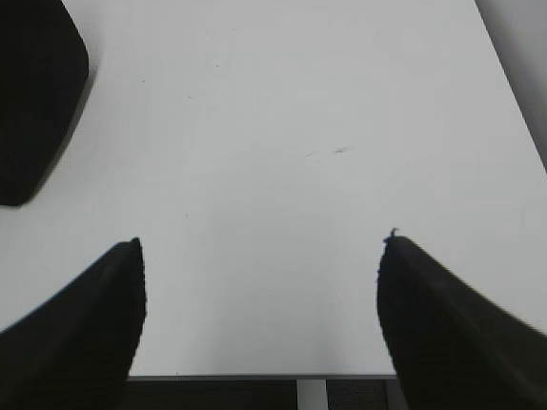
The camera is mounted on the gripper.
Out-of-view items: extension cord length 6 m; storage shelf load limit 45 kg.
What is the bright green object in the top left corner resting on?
The object in the top left corner is black, not bright green, and it appears to rest on a white surface.
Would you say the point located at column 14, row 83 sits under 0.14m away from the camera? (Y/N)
N
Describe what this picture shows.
A mostly bare white surface is seen from above, with two dark gripper fingers at the bottom and part of a black object at the upper left.
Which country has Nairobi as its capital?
Kenya
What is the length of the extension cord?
6 m
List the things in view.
White surface, two gripper fingers, dark object
